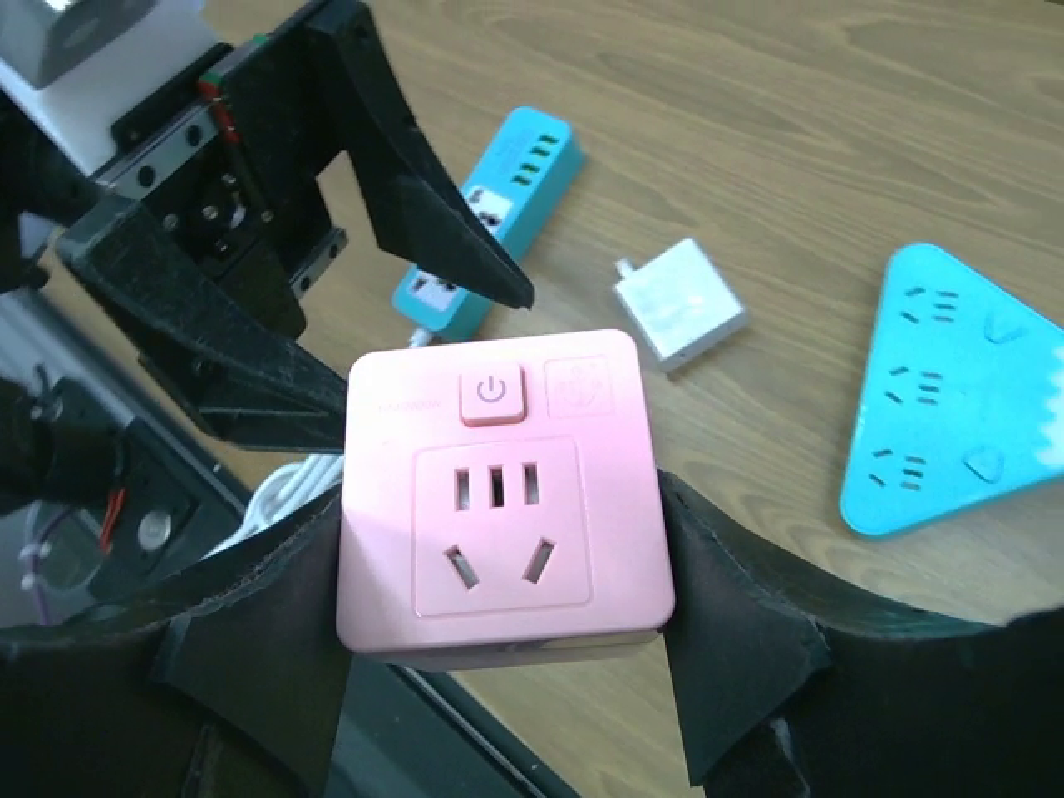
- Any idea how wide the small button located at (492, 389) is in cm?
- 1.2 cm wide.
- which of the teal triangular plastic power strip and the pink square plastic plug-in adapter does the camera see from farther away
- The teal triangular plastic power strip is further.
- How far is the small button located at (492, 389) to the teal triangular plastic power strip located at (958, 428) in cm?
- Looks like 27.1 cm.
